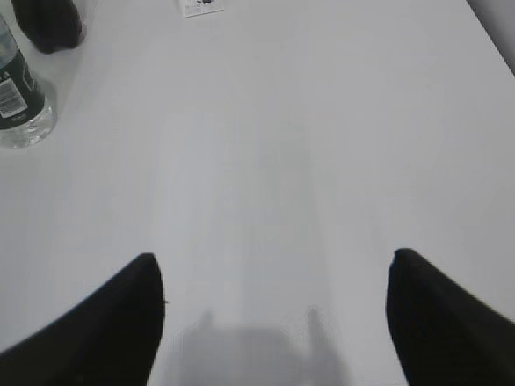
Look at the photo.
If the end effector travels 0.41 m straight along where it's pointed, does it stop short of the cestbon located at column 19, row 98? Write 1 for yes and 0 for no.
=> 0
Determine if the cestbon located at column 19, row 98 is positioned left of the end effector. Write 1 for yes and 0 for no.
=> 1
